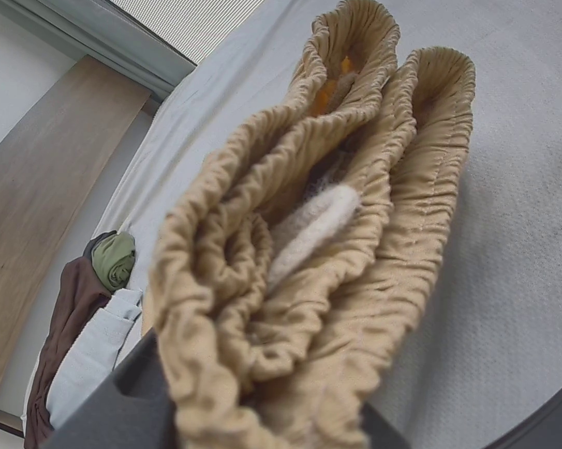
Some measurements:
What's the distance to the point at 52,344 from the camera position? No need to be exact.

approx. 376 mm

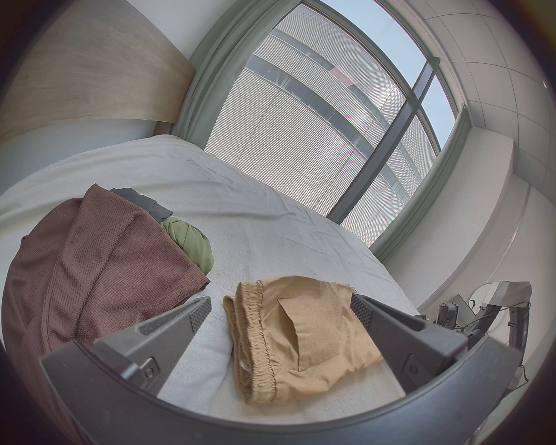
What's the distance to the point at 276,304 from the camera position? No need to be exact.

approx. 197 mm

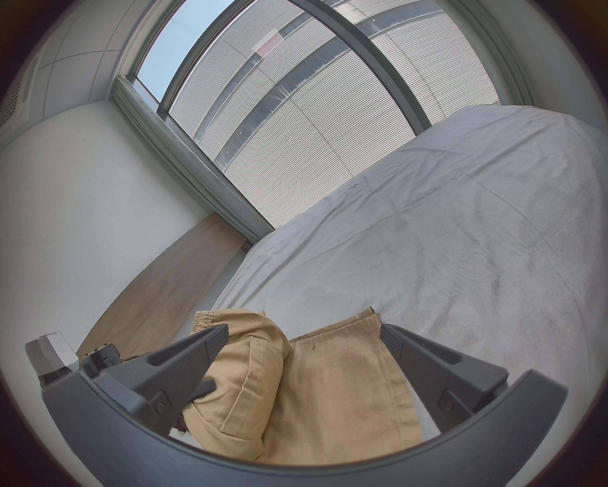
What's the distance to the point at 218,191 from the camera position? No need to be exact.

approx. 1190 mm

